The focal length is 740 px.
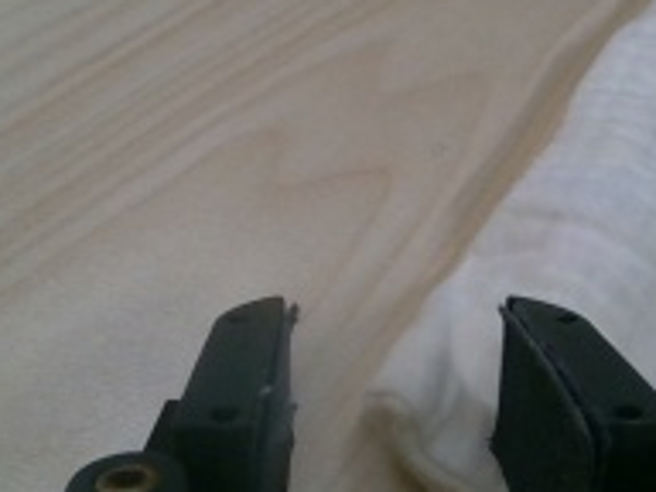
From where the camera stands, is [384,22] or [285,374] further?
[384,22]

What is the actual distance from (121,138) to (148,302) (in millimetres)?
35

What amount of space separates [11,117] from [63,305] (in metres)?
0.040

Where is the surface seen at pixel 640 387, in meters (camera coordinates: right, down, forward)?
(0.032, 0.015, 0.076)

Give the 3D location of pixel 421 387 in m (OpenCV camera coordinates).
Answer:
(0.013, 0.019, 0.099)

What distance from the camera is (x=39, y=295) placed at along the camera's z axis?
120 mm

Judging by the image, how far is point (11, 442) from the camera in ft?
0.352

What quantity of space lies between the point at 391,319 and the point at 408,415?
0.119 ft

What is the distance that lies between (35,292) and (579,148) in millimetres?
108

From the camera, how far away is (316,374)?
126mm

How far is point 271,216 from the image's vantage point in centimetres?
14.0

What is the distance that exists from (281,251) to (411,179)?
34 mm

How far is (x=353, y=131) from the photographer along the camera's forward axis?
0.515 ft

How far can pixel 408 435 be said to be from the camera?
0.105m

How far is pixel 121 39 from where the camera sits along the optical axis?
154 millimetres

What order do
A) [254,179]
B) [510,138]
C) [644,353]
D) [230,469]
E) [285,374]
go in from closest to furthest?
[230,469] < [285,374] < [644,353] < [254,179] < [510,138]

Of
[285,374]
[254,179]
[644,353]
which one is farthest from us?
[254,179]

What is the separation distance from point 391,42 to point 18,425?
115mm

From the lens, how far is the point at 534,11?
195 millimetres

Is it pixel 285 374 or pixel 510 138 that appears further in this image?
pixel 510 138

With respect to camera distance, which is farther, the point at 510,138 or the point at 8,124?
the point at 510,138

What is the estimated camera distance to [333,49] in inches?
6.62

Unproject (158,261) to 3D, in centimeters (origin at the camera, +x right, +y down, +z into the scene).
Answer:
(-2.9, 0.3, 12.9)
